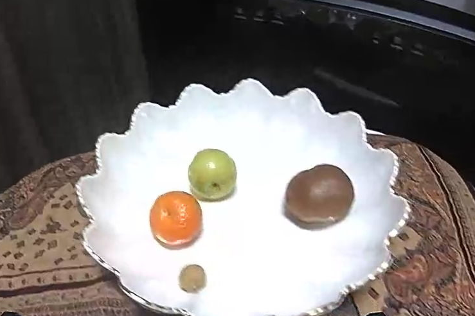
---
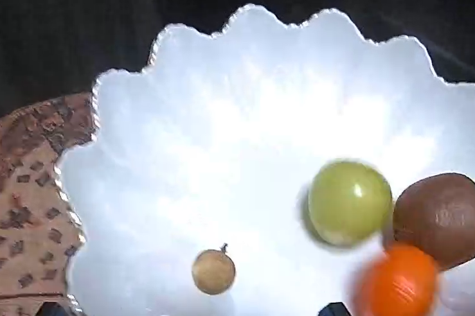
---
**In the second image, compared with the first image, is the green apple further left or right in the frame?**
right

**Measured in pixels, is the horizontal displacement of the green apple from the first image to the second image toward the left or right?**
right

